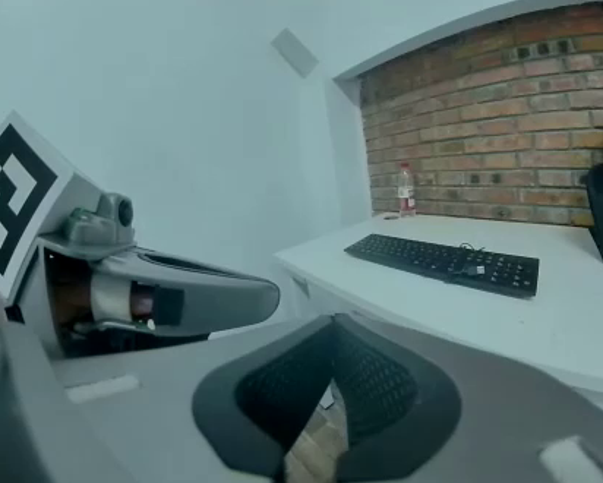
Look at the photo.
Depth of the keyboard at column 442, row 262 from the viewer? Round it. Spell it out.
forty centimetres
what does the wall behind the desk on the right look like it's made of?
it looks like it's made of reddish-brown bricks.
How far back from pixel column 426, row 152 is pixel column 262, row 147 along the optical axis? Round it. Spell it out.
fourteen centimetres
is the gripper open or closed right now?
partly open
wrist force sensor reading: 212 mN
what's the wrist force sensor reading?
the wrist force sensor reads 212 mN.
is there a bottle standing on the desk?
yes, near the back
